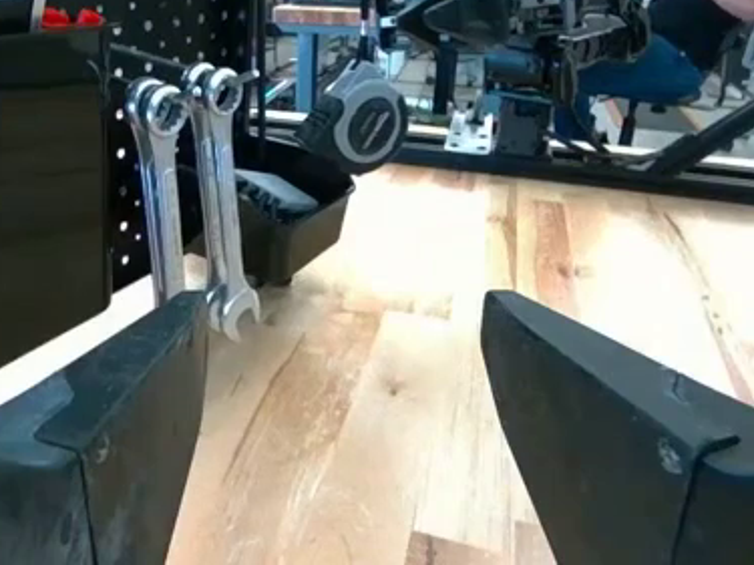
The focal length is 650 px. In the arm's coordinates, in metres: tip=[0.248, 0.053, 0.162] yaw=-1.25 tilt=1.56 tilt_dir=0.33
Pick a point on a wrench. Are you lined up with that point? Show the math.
Wrench: pixel (214, 89)
Going straight down, the gripper lands: below the image
Error right in the image: about -0.050 m
Error up in the image: about 0.206 m
Image right, in the arm's axes = (cos(yaw), sin(yaw)) = (cos(-1.25), sin(-1.25)) = (0.315, -0.949)
Image up, in the arm's axes = (-sin(yaw), cos(yaw)) = (0.949, 0.315)
Move = error right * image right + error up * image up = -0.050 * (0.315, -0.949) + 0.206 * (0.949, 0.315) = (0.180, 0.112) m
Goal = tip + move = (0.248, 0.053) + (0.180, 0.112) = (0.428, 0.165) m
Distance to move = sqrt(0.180^2 + 0.112^2) = 0.212 m
Lined up (within 0.02 m)? 0.212 >= 0.02, so no
